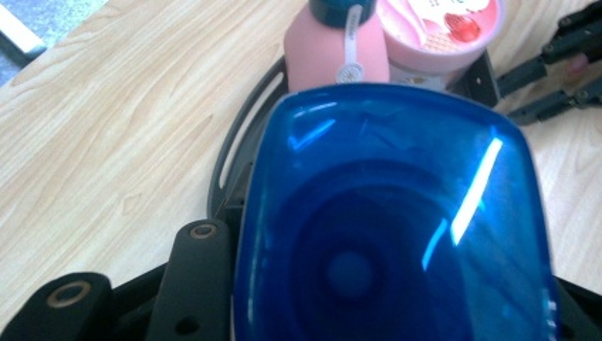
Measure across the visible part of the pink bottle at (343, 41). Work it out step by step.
Physical size: about 6.5 cm
Endpoints: (284, 48), (384, 37)
Size in pixels = sqrt((384 - 284)^2 + (48 - 37)^2) = 101 px
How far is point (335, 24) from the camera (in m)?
0.167
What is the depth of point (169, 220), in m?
0.252
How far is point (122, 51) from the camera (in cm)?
31.2
